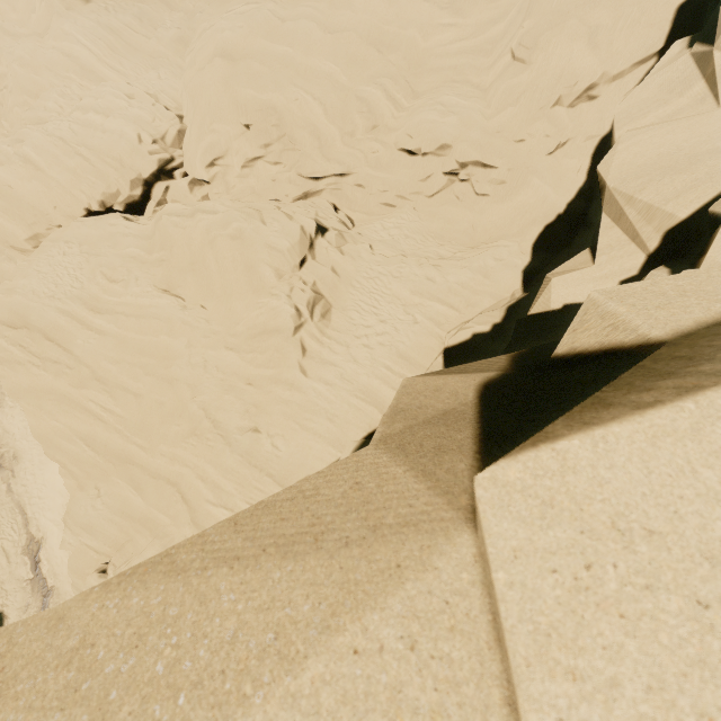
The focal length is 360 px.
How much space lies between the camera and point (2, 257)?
2573 centimetres

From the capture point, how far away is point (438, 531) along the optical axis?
58 cm

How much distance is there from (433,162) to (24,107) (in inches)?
975

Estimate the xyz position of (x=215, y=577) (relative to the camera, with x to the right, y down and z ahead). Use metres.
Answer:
(-0.26, 0.39, 0.65)

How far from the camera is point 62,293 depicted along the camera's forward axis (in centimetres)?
1623

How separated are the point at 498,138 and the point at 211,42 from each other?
44.8ft

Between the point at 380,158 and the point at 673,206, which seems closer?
the point at 673,206

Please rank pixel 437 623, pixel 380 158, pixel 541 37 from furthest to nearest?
pixel 380 158 → pixel 541 37 → pixel 437 623

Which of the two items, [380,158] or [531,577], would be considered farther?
[380,158]

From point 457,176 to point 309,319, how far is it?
9.57 metres

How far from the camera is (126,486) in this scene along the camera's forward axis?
16.4m

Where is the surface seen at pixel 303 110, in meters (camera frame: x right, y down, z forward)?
(-2.50, -10.96, 15.84)

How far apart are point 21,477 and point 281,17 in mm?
28423

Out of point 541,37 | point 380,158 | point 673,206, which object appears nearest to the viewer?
point 673,206

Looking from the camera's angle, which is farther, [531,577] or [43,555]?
[43,555]

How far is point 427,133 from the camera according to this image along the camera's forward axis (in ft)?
48.0

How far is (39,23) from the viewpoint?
2292 cm

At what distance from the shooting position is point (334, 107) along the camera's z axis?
15836 millimetres

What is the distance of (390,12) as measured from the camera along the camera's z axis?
1522cm

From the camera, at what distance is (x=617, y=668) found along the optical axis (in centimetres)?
33

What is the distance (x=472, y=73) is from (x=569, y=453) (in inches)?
754

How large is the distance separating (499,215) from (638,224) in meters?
12.7

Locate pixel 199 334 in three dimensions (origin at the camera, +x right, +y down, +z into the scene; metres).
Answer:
(-6.39, -1.05, 14.35)
